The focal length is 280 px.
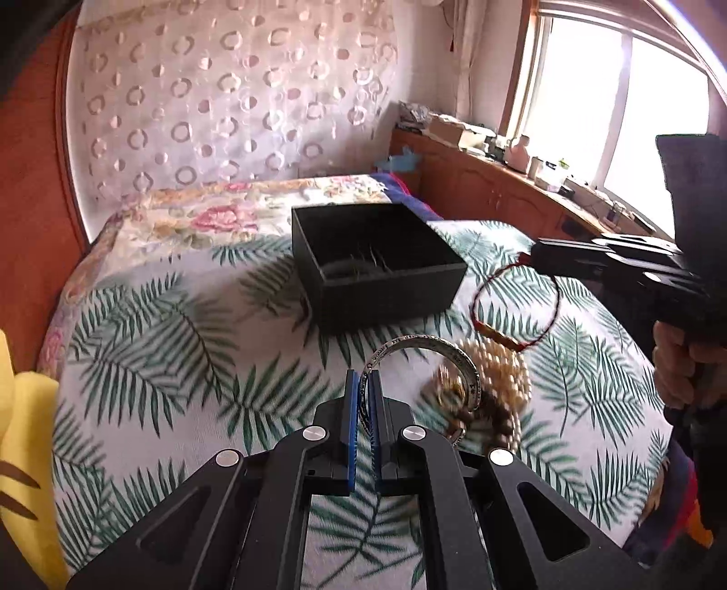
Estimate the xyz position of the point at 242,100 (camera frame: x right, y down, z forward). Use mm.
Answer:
(-788, -1364, 1327)

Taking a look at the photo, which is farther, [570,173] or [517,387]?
[570,173]

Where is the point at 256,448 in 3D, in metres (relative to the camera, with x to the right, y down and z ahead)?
(-0.066, 0.087, 0.149)

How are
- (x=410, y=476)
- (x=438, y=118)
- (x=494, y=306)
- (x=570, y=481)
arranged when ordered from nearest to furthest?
(x=410, y=476), (x=570, y=481), (x=494, y=306), (x=438, y=118)

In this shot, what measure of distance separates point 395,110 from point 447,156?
0.707 m

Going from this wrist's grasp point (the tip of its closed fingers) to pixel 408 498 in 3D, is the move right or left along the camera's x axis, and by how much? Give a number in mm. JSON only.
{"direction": "right", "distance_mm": 28}

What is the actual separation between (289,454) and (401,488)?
3.3 centimetres

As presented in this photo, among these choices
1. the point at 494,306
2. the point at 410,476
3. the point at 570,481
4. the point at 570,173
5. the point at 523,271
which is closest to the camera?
the point at 410,476

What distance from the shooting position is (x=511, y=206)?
4.173 ft

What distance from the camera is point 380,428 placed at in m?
0.084

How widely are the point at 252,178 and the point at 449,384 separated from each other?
2.038 m

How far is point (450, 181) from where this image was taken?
160.3cm

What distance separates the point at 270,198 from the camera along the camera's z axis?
1.096 meters

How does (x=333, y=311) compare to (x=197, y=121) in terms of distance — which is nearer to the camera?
(x=333, y=311)

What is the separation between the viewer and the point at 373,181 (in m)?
1.363

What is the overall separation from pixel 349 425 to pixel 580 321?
1.172ft

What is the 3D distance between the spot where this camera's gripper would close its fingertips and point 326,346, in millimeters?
90

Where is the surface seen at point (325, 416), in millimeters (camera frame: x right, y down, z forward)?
(-13, 37, 91)

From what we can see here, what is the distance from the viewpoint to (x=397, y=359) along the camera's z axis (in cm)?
21.7

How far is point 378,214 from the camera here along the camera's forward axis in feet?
0.976

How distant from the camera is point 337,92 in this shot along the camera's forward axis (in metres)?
1.541

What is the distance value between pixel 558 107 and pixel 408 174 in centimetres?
124.1

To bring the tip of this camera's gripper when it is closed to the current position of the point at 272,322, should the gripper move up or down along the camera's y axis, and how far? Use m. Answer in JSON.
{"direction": "up", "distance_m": 0.023}

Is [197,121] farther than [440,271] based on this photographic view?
Yes

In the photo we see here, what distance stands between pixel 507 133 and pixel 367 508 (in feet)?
7.065

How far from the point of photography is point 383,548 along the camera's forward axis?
0.374 ft

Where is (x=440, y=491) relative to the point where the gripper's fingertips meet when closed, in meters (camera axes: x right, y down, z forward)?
(0.019, 0.010, -0.074)
